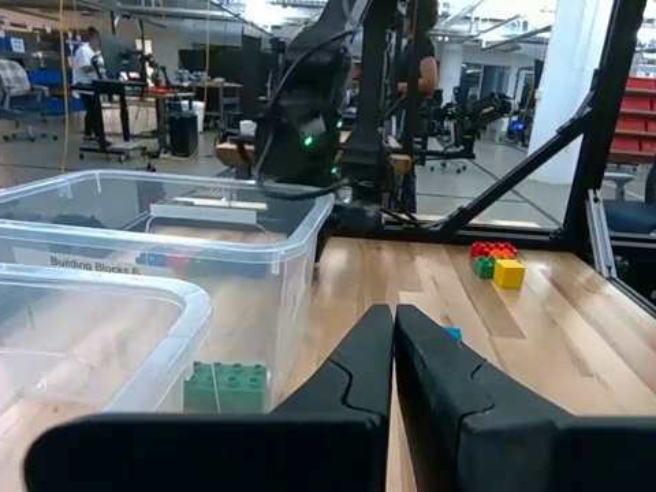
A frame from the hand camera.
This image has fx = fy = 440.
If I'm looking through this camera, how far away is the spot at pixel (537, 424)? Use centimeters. Roughly 4.1 cm.
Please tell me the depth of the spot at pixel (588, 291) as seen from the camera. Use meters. Roughly 0.581 m.
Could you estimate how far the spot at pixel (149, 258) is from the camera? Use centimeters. Roughly 28.8 cm.
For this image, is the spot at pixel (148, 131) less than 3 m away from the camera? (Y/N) N.
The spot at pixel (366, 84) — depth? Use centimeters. Roughly 66.8 cm.
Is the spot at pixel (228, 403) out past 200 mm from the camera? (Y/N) Y.
